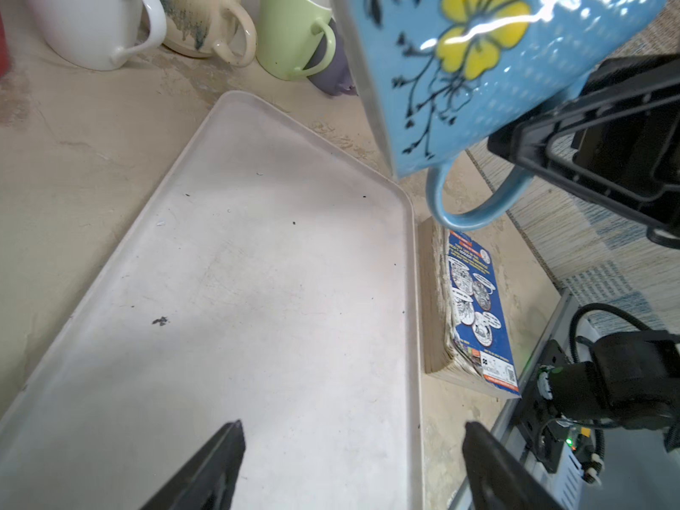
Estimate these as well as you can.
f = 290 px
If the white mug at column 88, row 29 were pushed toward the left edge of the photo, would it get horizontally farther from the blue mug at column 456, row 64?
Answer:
yes
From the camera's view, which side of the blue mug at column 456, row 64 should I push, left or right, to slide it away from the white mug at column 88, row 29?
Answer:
left
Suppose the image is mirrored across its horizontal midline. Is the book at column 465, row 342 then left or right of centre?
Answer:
right
